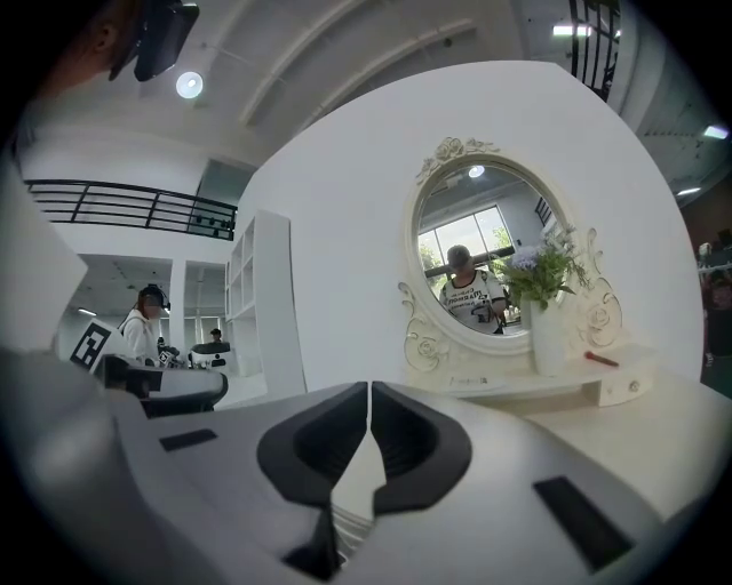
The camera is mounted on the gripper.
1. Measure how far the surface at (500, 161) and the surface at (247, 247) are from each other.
152.2 cm.
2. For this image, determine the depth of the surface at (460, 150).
42.6 cm.
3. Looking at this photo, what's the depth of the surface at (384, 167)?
67.5 cm.
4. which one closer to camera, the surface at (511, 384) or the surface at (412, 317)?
The surface at (511, 384).
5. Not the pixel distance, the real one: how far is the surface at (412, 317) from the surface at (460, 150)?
58.1 cm.
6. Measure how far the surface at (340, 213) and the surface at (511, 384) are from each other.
96.8 cm.
